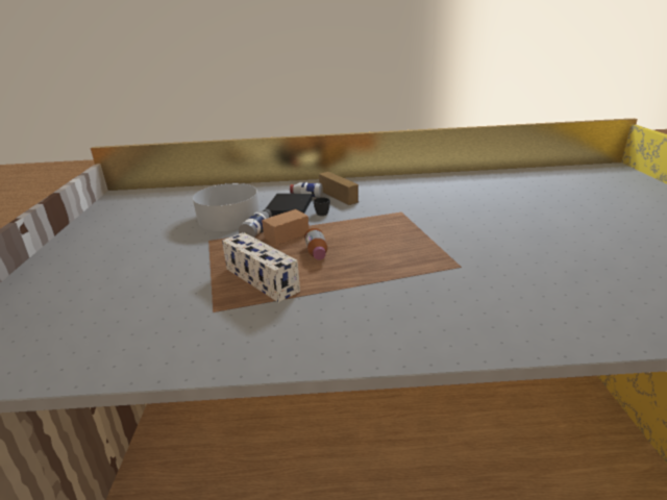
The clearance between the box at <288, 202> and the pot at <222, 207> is 0.015 m.
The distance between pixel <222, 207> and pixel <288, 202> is 0.235 m.
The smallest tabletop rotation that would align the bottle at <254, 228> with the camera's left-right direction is 73°.
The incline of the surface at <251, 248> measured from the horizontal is 0°.
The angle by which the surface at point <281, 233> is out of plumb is 0°.
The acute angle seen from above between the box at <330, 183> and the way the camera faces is 32°.
